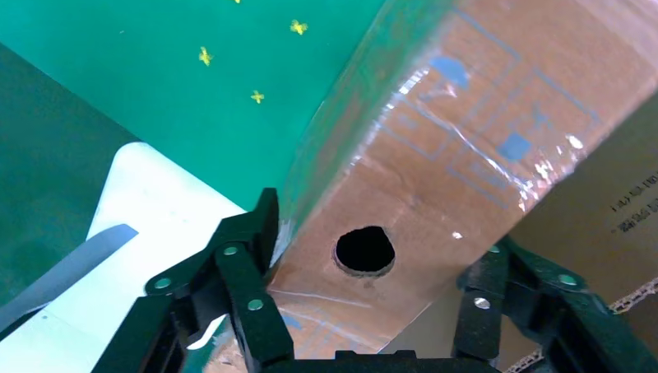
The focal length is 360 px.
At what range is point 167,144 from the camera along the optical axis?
437 millimetres

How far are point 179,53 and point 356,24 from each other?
0.623ft

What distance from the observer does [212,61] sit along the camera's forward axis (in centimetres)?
37.9

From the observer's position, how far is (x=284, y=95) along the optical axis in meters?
0.381

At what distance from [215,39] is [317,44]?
4.19 inches

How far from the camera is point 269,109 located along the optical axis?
1.284ft

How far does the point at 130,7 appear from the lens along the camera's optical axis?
1.213 feet

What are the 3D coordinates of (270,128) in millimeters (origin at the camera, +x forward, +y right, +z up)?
(401, -65, 64)

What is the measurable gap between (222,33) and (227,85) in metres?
0.052

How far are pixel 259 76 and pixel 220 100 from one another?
2.18 inches

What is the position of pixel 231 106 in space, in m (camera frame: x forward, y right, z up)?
(0.398, -0.107, 0.088)

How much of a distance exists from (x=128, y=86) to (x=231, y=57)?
0.136m

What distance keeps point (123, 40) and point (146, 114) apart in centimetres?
8.2

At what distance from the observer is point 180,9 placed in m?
0.360

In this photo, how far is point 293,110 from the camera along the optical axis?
386 mm

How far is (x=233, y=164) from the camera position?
43.0 cm

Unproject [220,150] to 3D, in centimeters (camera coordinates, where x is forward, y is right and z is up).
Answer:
(42.5, -12.7, 4.3)

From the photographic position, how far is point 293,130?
396 mm
